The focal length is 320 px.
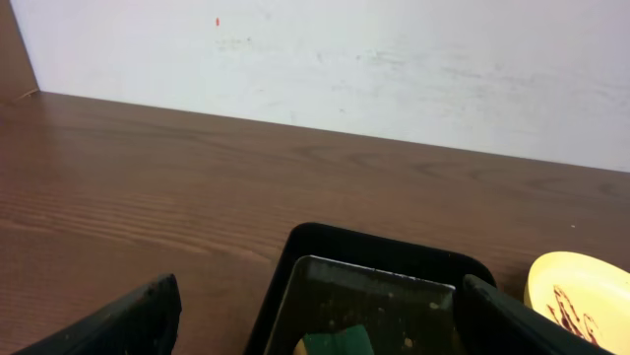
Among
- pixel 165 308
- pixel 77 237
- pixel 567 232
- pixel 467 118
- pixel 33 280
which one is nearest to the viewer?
pixel 165 308

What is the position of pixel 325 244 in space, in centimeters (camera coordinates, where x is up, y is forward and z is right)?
(-6.6, 32.3, 0.8)

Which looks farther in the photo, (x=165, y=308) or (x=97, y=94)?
(x=97, y=94)

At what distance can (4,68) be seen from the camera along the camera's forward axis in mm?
544

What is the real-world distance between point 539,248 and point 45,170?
2.081 feet

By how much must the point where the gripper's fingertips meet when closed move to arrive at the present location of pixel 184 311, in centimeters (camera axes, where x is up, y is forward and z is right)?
(-7.8, 17.2, -11.1)

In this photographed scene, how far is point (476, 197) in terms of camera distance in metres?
0.472

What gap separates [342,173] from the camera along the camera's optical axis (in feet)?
1.601

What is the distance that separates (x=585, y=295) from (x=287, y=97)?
48.8cm

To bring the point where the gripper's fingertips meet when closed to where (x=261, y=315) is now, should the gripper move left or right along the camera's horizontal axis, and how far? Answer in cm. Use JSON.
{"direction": "left", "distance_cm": 4.0}

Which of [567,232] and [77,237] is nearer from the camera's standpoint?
[77,237]

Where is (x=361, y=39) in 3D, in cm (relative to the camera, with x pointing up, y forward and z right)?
(22.7, 52.3, 7.3)

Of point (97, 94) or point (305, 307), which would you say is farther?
point (97, 94)

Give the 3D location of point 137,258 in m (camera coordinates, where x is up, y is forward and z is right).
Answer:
(-0.078, 0.307, -0.174)

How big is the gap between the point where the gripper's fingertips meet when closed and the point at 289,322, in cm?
19.2

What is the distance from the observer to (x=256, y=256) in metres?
0.328

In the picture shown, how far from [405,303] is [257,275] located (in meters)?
0.142

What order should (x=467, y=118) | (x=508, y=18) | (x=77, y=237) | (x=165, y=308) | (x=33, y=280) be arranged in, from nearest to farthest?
(x=165, y=308)
(x=33, y=280)
(x=77, y=237)
(x=508, y=18)
(x=467, y=118)

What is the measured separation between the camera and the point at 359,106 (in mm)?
579

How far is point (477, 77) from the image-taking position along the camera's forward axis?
0.540m

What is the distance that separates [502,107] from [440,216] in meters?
0.279

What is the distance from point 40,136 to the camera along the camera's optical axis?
0.474m

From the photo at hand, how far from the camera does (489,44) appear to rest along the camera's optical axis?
0.514 m

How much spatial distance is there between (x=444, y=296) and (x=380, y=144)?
13.07 inches

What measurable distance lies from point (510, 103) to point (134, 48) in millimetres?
668

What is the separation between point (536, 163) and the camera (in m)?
0.607

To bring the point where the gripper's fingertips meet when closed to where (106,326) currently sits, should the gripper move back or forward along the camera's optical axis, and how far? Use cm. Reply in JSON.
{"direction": "back", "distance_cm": 3.1}
